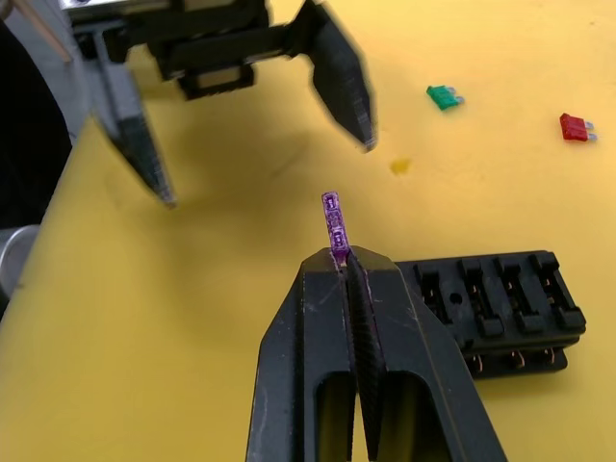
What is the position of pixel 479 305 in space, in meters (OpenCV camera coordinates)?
(0.065, 0.029, 0.141)

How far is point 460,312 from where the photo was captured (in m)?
0.137

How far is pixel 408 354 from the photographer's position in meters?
0.062

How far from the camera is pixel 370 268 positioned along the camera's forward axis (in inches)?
3.14

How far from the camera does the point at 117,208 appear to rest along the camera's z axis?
0.187 m

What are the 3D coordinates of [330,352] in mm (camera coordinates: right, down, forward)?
(4, 20, 61)

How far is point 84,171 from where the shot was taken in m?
0.198

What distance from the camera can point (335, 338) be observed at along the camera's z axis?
63mm

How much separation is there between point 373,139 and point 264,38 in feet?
0.227

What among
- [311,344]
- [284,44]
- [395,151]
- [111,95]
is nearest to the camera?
[311,344]

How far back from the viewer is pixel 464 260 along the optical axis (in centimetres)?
14.8

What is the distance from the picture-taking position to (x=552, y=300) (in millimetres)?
145

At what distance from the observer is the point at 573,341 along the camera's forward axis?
0.454 ft

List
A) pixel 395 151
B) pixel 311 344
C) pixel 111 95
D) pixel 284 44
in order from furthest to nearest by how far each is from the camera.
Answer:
pixel 395 151 > pixel 284 44 > pixel 111 95 > pixel 311 344

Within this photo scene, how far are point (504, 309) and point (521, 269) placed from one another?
1.9 cm

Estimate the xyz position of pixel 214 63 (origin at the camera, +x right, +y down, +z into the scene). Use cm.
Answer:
(-4.2, -7.3, 16.5)

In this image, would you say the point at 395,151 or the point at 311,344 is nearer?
the point at 311,344

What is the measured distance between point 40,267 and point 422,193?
189 millimetres

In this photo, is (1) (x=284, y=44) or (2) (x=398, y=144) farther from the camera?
(2) (x=398, y=144)

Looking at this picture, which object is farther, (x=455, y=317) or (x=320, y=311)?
(x=455, y=317)

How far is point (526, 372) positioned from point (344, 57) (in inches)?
5.71

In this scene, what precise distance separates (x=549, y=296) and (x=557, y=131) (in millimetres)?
135

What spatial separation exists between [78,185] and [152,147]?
97 millimetres
